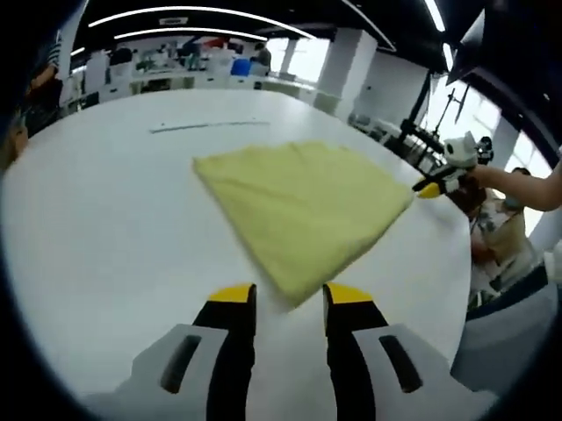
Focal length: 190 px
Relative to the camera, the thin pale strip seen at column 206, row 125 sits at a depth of 34.3 centimeters.
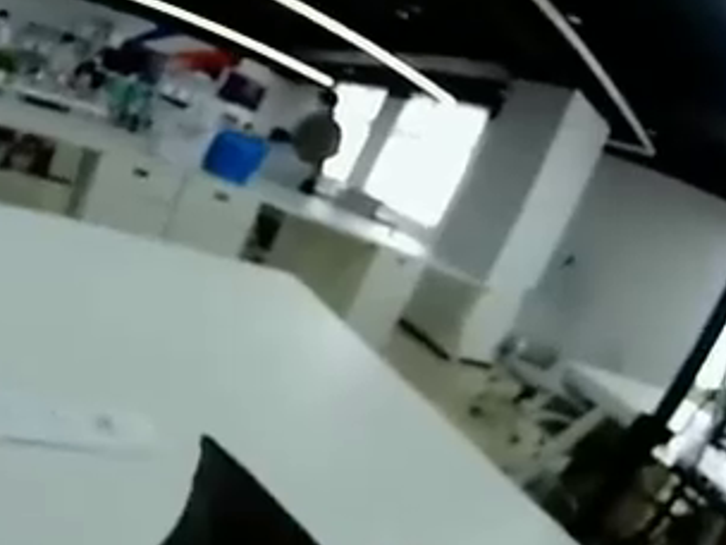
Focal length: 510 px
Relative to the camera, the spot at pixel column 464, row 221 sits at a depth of 439.7 centimeters.
